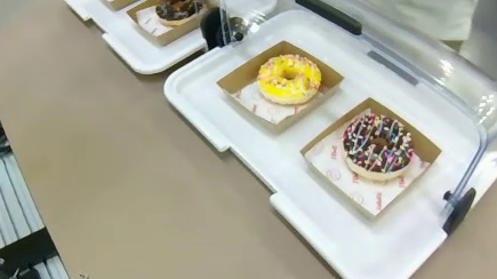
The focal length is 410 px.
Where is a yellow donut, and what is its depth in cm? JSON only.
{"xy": [290, 78], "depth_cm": 59.7}
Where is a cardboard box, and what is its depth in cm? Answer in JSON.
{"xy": [371, 197], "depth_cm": 47.6}
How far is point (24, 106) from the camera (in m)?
0.732
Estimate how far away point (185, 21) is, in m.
0.729
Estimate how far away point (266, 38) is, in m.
0.678
